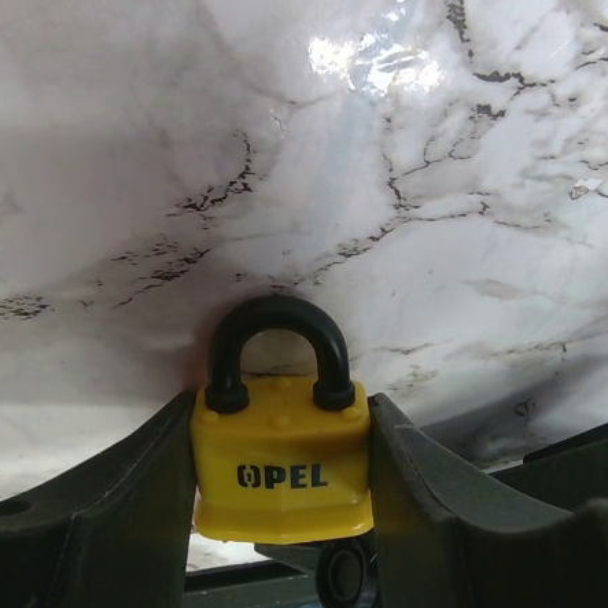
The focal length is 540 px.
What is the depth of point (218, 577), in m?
0.267
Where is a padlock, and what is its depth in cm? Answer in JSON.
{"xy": [280, 442], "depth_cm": 12.6}
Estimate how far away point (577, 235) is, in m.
0.137
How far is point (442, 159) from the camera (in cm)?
10.9
